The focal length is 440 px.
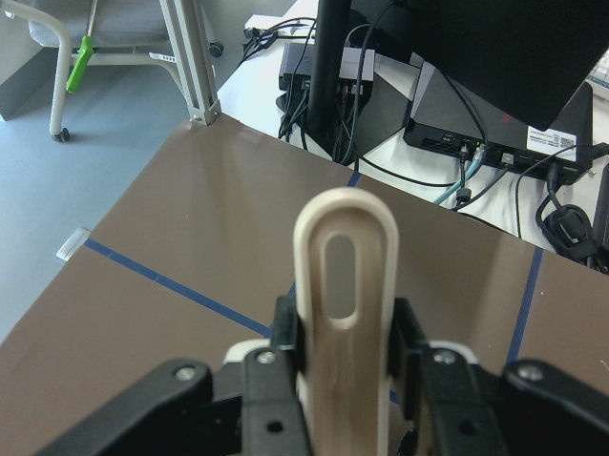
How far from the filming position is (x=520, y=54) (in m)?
0.495

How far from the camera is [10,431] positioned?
415 mm

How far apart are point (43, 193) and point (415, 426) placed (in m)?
1.692

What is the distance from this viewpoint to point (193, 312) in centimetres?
48.5

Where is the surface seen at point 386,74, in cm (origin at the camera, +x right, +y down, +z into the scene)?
(15.4, -28.9, 83.1)

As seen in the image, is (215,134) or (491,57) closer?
(491,57)

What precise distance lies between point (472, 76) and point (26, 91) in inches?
68.12

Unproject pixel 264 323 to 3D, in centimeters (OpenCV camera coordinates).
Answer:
(-4.3, 10.4, 48.1)

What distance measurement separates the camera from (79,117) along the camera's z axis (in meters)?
1.713

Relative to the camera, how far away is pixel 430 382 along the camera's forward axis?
0.097m

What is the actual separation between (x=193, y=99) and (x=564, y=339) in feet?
1.786

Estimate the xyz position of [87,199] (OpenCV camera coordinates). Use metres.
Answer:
(-0.743, -0.096, 1.517)

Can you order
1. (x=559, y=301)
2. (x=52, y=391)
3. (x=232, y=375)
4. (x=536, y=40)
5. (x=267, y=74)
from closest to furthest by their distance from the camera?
(x=232, y=375) < (x=52, y=391) < (x=536, y=40) < (x=559, y=301) < (x=267, y=74)

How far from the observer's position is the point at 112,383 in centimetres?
44.2

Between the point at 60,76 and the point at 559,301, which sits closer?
the point at 559,301

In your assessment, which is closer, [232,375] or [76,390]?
[232,375]

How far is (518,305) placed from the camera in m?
0.516

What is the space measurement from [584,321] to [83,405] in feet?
1.793

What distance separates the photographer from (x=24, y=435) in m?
0.413

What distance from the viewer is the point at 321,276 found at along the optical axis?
0.466 feet

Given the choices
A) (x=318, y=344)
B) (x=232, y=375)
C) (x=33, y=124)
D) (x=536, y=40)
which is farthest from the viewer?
(x=33, y=124)

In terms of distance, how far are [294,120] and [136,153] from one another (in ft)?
3.546
